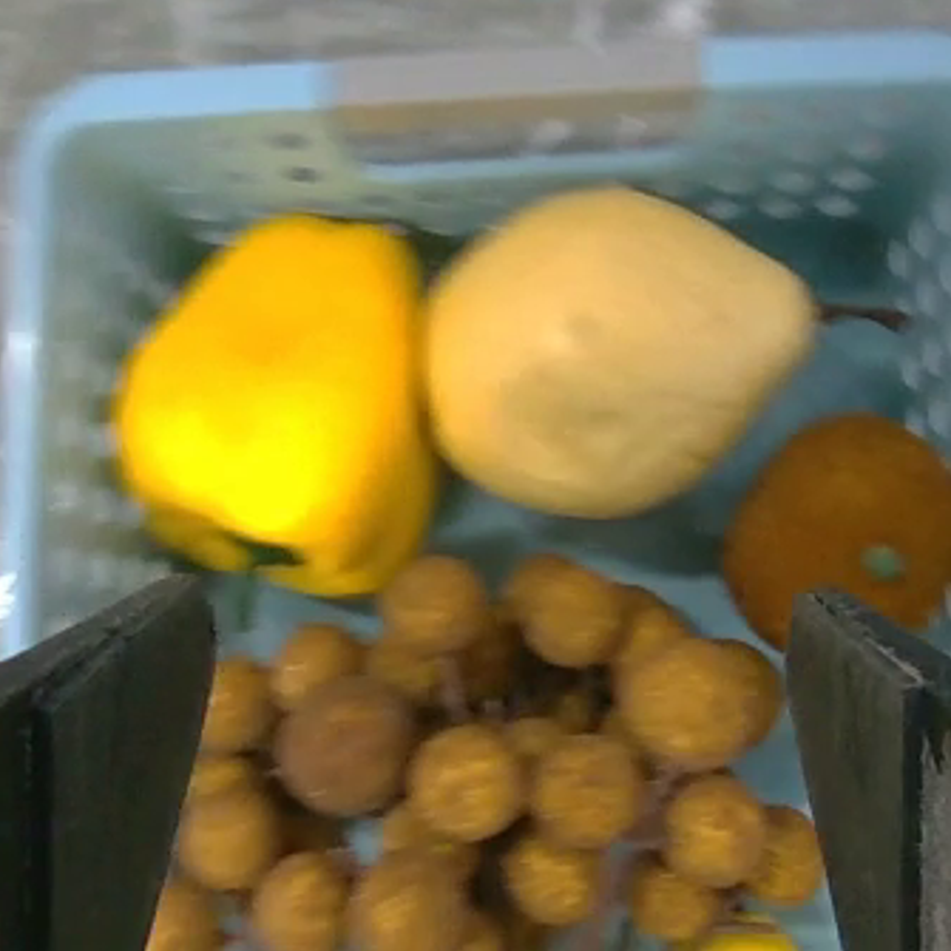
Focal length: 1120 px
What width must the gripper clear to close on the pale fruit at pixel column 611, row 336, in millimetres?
73
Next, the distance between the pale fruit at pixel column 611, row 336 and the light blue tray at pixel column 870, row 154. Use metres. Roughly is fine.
0.08
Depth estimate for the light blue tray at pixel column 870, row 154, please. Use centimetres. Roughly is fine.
26
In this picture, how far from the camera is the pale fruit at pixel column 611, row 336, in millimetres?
234
